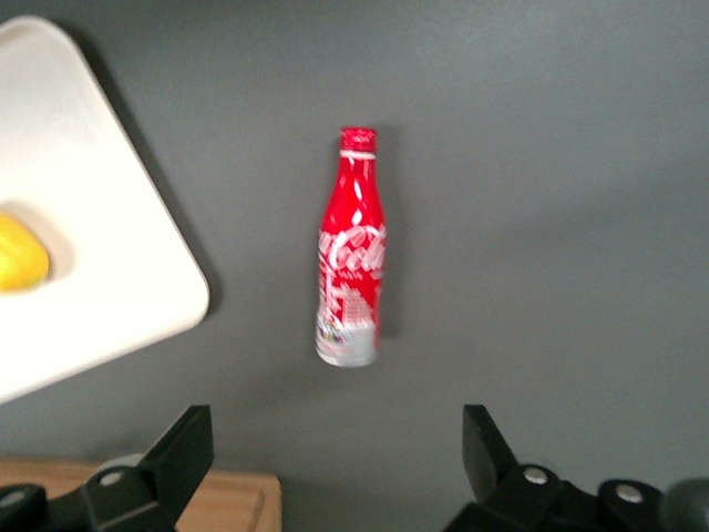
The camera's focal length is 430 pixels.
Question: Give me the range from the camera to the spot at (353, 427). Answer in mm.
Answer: 427 mm

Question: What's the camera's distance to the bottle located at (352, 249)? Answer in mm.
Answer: 322 mm

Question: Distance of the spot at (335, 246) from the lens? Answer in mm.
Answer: 324 mm

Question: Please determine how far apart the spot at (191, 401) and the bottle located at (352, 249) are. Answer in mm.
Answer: 240 mm

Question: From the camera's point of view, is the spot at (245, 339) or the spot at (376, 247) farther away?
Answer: the spot at (245, 339)

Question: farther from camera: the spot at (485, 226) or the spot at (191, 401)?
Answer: the spot at (191, 401)

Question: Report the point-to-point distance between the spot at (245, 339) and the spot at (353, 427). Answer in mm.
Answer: 140 mm

